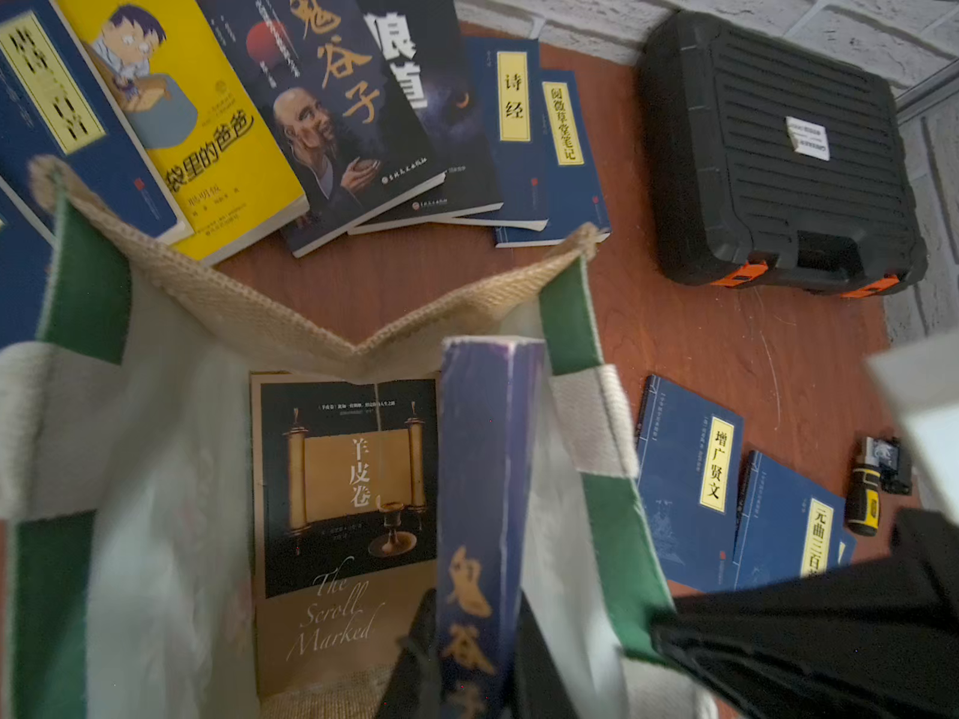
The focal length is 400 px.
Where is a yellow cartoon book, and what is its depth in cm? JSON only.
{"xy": [171, 81], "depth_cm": 29.9}
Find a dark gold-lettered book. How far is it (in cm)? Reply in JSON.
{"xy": [343, 440], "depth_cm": 31.6}
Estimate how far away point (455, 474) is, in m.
0.064
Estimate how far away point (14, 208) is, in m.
0.265
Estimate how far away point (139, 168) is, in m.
0.285
